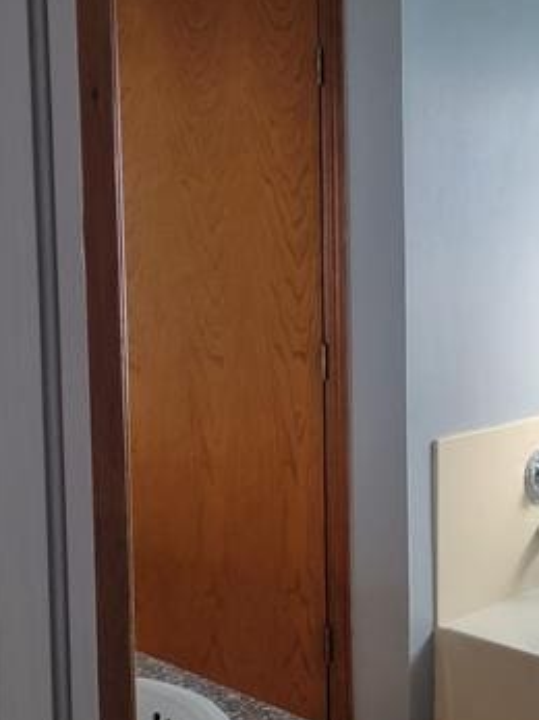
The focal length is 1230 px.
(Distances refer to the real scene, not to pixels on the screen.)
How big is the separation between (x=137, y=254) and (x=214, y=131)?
353 mm

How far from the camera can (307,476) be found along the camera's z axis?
3.09 meters

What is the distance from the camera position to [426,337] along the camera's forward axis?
3.10 meters

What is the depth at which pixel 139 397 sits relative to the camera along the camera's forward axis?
3.10 metres

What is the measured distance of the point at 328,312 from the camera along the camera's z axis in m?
3.03

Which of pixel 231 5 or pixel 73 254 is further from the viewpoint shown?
pixel 231 5

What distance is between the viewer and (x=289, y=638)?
3136mm

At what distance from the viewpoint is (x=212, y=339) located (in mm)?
3063

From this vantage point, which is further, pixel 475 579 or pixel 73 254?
pixel 475 579

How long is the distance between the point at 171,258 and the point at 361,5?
0.77 metres

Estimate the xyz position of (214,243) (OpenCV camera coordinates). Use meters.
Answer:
(-0.13, -0.28, 3.02)

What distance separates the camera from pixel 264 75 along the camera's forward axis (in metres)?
2.97

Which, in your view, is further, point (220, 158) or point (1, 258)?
point (220, 158)

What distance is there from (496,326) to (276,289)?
67 cm

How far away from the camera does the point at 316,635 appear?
3.14 m

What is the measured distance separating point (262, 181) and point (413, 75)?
0.46 meters

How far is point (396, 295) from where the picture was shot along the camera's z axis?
119 inches

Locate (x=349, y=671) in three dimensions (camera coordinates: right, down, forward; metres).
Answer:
(0.21, 0.79, 3.16)

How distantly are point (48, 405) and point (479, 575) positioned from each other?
266 centimetres

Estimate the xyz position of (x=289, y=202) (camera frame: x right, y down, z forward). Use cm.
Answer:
(5, -39, 300)

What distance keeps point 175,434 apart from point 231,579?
39 centimetres
